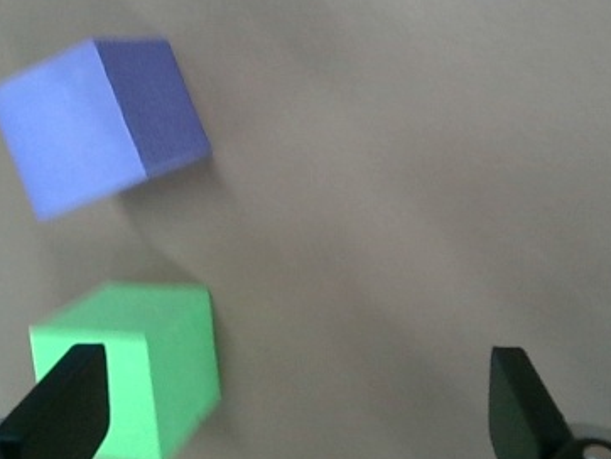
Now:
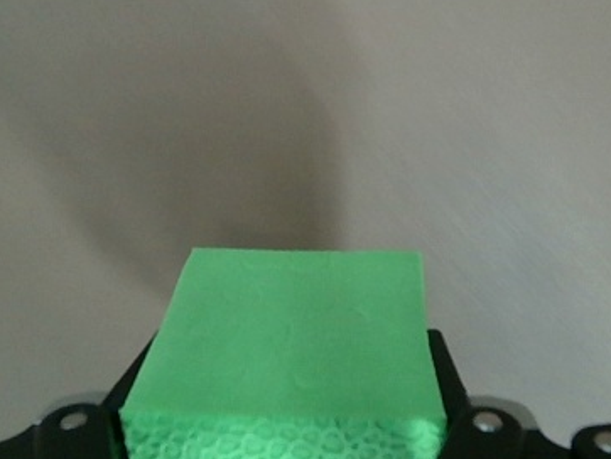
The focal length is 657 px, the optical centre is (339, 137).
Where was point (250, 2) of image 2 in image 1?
out of view
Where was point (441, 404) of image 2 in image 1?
on the gripper
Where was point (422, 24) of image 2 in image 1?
out of view
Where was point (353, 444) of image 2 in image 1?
out of view
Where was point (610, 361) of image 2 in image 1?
out of view
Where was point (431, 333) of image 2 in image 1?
on the gripper
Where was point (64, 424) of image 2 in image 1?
on the gripper
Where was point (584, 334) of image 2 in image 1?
out of view
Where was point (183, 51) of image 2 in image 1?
out of view
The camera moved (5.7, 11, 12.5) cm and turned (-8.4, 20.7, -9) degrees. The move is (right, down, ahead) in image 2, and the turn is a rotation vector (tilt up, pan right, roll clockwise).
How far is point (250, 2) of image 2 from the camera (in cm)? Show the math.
Same point in image 1: out of view, so can't triangulate
Depth by eye ≈ 19.8 cm
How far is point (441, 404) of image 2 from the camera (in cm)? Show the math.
Same point in image 1: it moves with the camera, so can't triangulate
Depth by eye ≈ 12.2 cm
